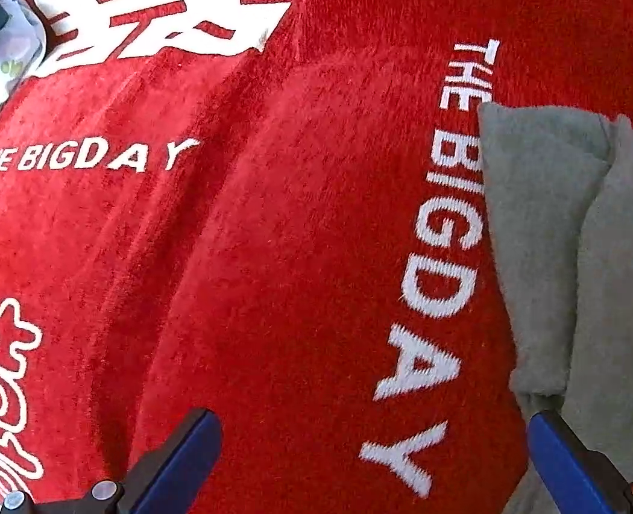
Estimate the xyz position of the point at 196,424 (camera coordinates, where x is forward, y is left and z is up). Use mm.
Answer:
(97, 37, -47)

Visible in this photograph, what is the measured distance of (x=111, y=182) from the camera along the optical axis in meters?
0.235

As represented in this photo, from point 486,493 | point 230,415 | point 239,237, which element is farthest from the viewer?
point 239,237

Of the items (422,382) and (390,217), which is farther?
(390,217)

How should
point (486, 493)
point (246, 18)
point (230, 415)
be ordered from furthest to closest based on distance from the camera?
point (246, 18) > point (230, 415) > point (486, 493)

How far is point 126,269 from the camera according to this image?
210 millimetres

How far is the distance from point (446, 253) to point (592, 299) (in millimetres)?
78

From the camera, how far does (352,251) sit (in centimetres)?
18.7

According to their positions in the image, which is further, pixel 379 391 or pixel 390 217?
pixel 390 217

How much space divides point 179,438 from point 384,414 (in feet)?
0.311

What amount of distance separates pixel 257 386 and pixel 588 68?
12.34 inches

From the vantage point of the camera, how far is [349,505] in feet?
0.457

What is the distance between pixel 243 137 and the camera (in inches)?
10.38

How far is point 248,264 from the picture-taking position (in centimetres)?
20.4

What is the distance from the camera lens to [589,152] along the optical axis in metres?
0.180

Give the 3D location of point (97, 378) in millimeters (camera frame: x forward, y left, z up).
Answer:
(188, 135, -67)

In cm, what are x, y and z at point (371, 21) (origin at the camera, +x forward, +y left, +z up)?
(25.8, -3.6, 19.4)

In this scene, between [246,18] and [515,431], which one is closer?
[515,431]

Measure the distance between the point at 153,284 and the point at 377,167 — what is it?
150 mm

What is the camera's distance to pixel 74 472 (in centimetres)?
17.4

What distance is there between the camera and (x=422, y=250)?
0.583 ft

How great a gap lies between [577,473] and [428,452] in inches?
3.45

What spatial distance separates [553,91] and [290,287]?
0.233 meters
